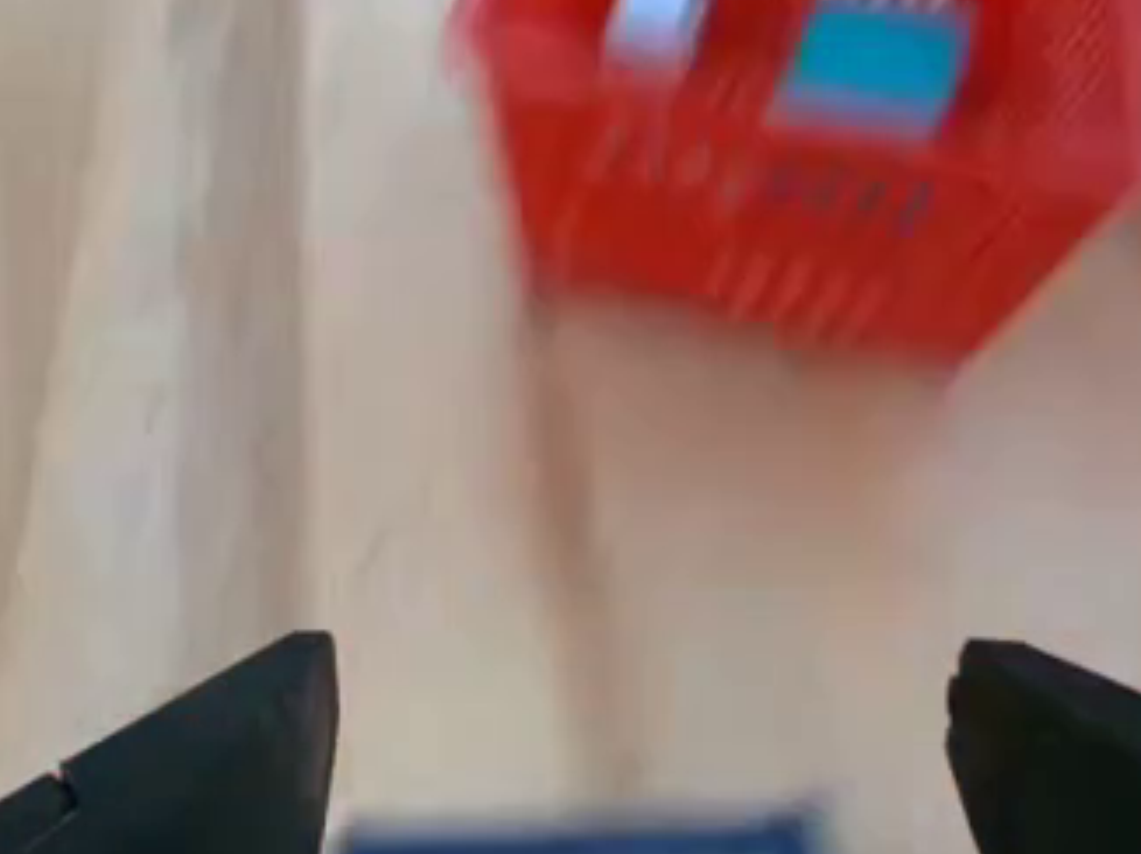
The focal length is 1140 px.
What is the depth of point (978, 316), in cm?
20.6
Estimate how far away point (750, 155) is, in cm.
18.3
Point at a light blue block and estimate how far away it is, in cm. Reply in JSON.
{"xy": [876, 71], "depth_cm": 24.9}
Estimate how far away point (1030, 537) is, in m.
0.202
